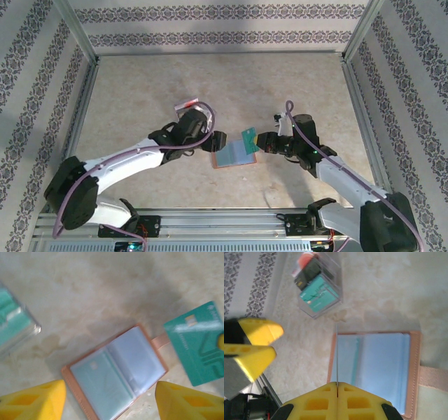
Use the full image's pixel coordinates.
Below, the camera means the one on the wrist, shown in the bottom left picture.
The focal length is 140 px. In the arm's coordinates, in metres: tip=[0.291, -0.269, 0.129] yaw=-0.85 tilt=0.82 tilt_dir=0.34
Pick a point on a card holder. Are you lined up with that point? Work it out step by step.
Card holder: at (115, 374)
Spot straight below the gripper: (81, 383)
Offset right in the picture ≈ 0.050 m
Offset up in the picture ≈ 0.012 m
Picture right, in the arm's axes = (cos(yaw), sin(yaw)) = (cos(-0.85), sin(-0.85)) = (0.660, -0.751)
Picture up, in the arm's axes = (-sin(yaw), cos(yaw)) = (0.751, 0.660)
Move = offset right × picture right + offset up × picture up = 0.050 × (0.660, -0.751) + 0.012 × (0.751, 0.660) = (0.042, -0.030) m
Target = tip + move = (0.291, -0.269) + (0.042, -0.030) = (0.333, -0.299) m
Length of the move = √(0.042² + (-0.030)²) = 0.052 m
Lined up (within 0.02 m)? 0.052 ≥ 0.02, so no
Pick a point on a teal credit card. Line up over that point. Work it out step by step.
Teal credit card: at (196, 343)
Spot straight below the gripper: (81, 383)
Offset right in the picture ≈ 0.105 m
Offset up in the picture ≈ 0.044 m
Picture right, in the arm's axes = (cos(yaw), sin(yaw)) = (cos(-0.85), sin(-0.85)) = (0.660, -0.751)
Picture up, in the arm's axes = (-sin(yaw), cos(yaw)) = (0.751, 0.660)
Move = offset right × picture right + offset up × picture up = 0.105 × (0.660, -0.751) + 0.044 × (0.751, 0.660) = (0.102, -0.050) m
Target = tip + move = (0.291, -0.269) + (0.102, -0.050) = (0.393, -0.319) m
Length of the move = √(0.102² + (-0.050)²) = 0.114 m
Lined up already (within 0.02 m)? 0.114 ≥ 0.02, so no
